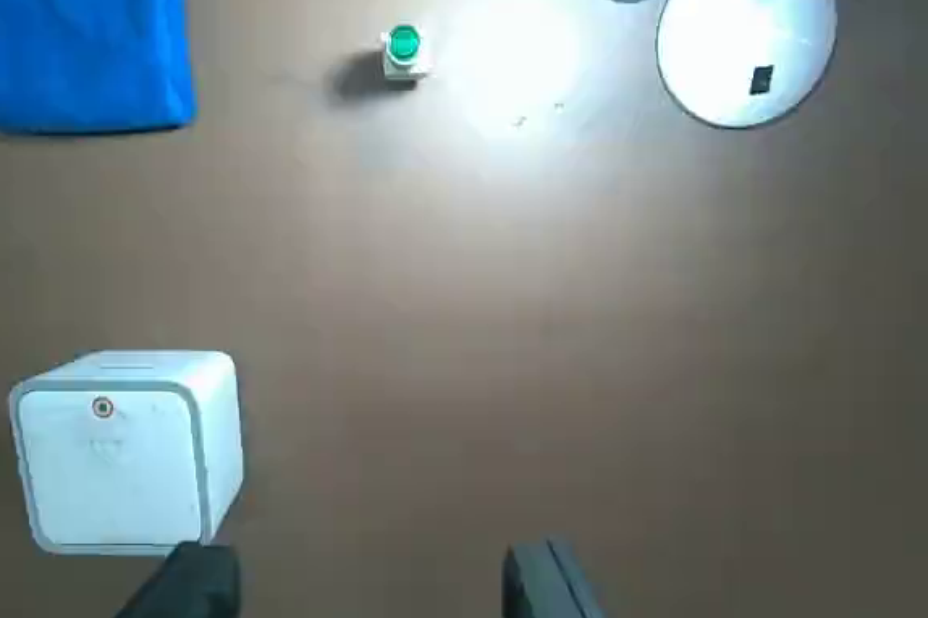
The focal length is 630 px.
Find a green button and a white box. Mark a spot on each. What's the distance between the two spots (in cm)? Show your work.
Green button: pixel (404, 41), depth ≈ 44.5 cm
White box: pixel (128, 437), depth ≈ 48.0 cm
Gap in the image plane ≈ 35.8 cm
Depth gap = 48.0 - 44.5 = 3.5 cm
Distance = √(gap in the image plane² + depth gap²) = √(35.8² + 3.5²) = 36.0 cm
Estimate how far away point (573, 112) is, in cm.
52.6
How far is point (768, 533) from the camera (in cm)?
62.6
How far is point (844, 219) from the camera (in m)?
0.55
